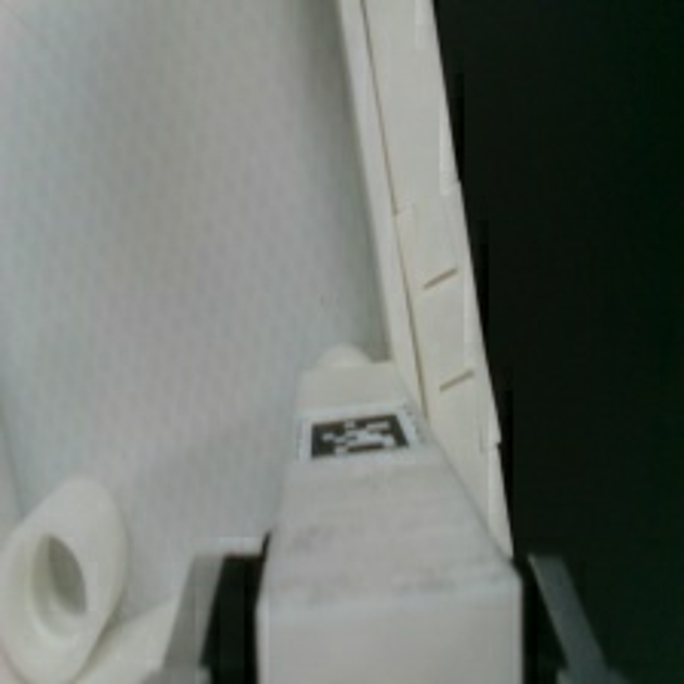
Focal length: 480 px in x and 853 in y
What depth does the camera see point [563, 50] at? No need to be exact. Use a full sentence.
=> The distance from the camera to point [563, 50] is 179 millimetres.
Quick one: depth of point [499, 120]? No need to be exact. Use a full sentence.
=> Point [499, 120] appears at a camera distance of 180 millimetres.
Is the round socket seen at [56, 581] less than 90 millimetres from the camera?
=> Nope
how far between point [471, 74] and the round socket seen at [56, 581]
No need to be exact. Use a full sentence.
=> The segment joining point [471, 74] and the round socket seen at [56, 581] has a length of 188 millimetres.
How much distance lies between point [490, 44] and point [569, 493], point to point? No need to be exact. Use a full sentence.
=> The vector from point [490, 44] to point [569, 493] has a length of 102 millimetres.
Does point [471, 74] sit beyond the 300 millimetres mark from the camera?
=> Nope
